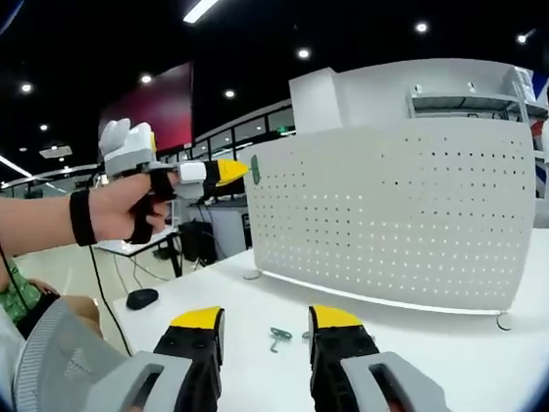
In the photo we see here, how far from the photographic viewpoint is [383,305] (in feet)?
1.20

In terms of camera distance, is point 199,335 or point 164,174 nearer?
point 199,335

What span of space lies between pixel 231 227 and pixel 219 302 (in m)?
2.01

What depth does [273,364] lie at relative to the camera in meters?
0.26

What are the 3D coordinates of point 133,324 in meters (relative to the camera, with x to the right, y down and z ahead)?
(-0.315, 0.266, 0.330)

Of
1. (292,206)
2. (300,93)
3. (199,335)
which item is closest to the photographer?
(199,335)

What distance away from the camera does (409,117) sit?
207.4 cm

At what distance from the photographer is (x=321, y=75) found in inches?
96.69

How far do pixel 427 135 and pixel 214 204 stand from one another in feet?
9.10

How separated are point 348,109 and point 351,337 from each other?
307.2cm

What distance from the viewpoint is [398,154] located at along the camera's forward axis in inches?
12.64

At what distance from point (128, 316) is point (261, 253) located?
41.3 cm

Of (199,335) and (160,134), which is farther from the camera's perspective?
(160,134)

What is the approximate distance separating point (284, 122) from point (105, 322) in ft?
13.57

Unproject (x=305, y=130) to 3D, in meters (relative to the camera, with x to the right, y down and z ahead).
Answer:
(0.440, -1.058, 2.771)

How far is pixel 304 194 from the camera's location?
470 mm

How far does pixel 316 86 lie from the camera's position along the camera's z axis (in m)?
2.54

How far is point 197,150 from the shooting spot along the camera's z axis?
223.82 inches

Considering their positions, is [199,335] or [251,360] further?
[251,360]

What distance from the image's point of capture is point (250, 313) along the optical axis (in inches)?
16.02

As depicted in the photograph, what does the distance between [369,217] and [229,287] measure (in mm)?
395

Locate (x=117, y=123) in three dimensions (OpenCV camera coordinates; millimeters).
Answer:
(-186, -101, 180)

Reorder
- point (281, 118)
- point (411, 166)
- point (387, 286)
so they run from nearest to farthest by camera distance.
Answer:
point (411, 166) < point (387, 286) < point (281, 118)
